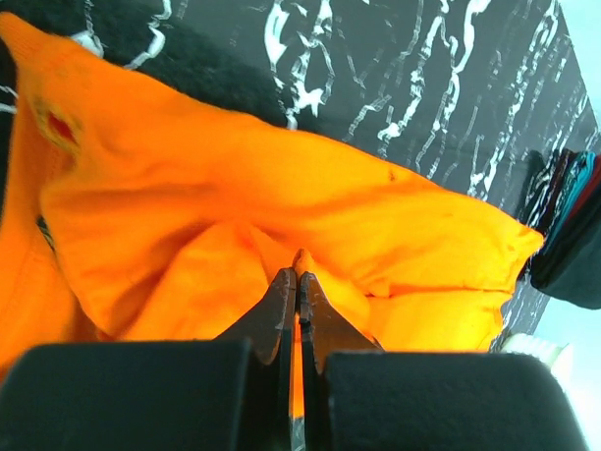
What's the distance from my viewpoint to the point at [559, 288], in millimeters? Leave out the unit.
632
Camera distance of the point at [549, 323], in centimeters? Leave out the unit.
88
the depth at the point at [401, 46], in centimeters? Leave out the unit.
24
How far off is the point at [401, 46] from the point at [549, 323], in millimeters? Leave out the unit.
884
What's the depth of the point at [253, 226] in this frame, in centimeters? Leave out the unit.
20
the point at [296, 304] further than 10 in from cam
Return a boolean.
False
